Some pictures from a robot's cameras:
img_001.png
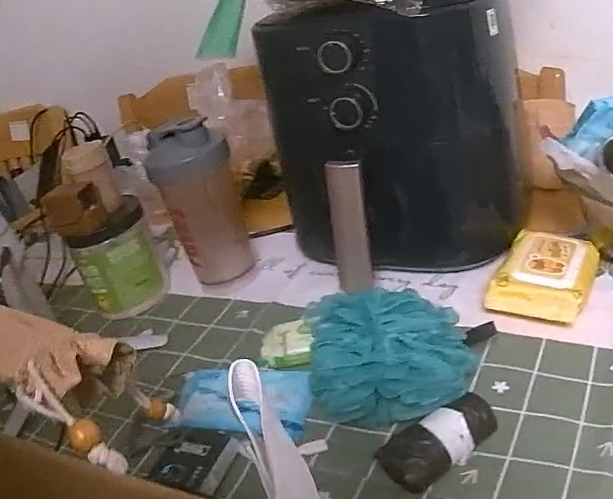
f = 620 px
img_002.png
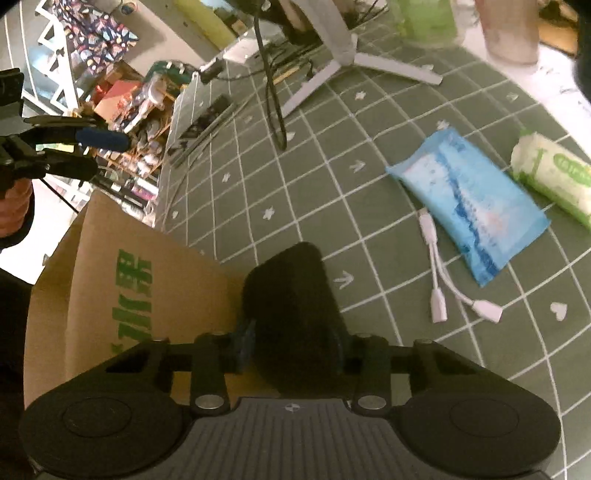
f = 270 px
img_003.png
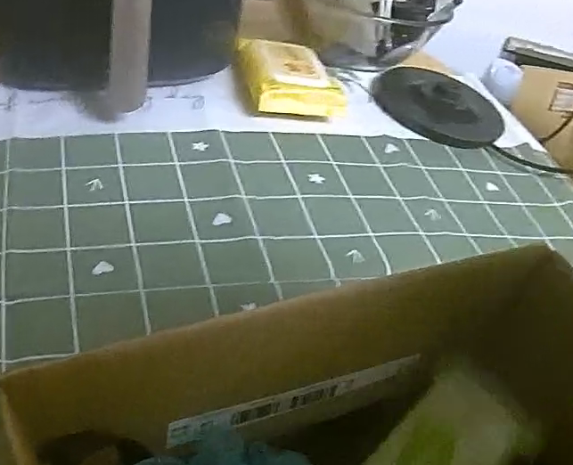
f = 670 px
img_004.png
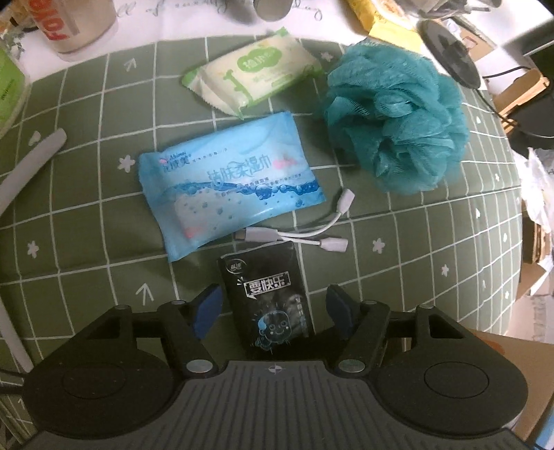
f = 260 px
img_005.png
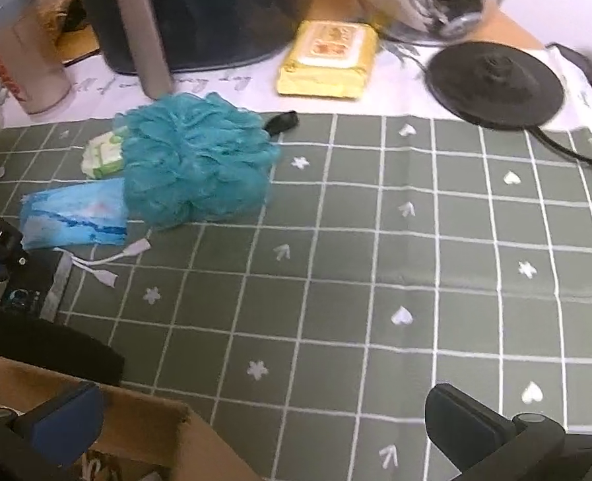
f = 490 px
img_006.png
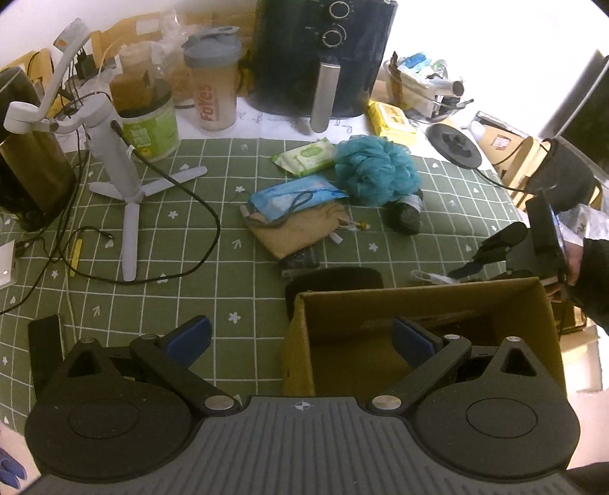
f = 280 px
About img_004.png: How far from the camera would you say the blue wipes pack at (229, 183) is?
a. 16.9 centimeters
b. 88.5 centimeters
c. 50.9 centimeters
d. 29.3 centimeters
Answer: a. 16.9 centimeters
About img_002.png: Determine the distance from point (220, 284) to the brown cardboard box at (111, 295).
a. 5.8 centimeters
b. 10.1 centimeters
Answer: b. 10.1 centimeters
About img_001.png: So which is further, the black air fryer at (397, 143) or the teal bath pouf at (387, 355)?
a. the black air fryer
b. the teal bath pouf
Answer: a. the black air fryer
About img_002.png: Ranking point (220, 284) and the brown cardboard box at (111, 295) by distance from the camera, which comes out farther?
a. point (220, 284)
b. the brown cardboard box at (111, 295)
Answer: a. point (220, 284)
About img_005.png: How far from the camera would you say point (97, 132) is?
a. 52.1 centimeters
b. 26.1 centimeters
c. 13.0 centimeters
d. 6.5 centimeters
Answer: a. 52.1 centimeters
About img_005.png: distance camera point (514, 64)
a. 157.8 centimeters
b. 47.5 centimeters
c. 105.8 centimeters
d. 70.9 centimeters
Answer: b. 47.5 centimeters
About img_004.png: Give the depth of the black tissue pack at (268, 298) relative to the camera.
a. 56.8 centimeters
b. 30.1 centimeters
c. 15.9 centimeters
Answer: c. 15.9 centimeters
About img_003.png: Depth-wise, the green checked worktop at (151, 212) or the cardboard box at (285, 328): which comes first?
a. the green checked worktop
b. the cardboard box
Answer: b. the cardboard box
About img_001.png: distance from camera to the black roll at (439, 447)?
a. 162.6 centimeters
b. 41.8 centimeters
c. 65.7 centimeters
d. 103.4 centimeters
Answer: b. 41.8 centimeters
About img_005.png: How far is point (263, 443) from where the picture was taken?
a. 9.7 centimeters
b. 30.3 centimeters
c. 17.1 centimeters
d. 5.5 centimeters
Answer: b. 30.3 centimeters
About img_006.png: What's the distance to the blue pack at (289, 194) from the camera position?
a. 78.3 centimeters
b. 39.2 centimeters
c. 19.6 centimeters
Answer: b. 39.2 centimeters
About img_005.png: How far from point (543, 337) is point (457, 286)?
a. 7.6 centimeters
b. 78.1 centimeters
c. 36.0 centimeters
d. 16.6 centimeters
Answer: a. 7.6 centimeters
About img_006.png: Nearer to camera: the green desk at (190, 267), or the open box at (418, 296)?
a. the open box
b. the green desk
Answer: a. the open box
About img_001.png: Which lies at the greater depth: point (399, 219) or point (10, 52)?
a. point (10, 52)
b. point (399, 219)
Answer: a. point (10, 52)
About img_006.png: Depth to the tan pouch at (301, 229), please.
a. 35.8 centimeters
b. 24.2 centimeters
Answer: a. 35.8 centimeters
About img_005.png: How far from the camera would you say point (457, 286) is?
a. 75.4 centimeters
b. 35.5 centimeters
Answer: b. 35.5 centimeters
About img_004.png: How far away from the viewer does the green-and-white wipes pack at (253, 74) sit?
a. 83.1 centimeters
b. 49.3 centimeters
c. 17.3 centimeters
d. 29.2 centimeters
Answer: c. 17.3 centimeters
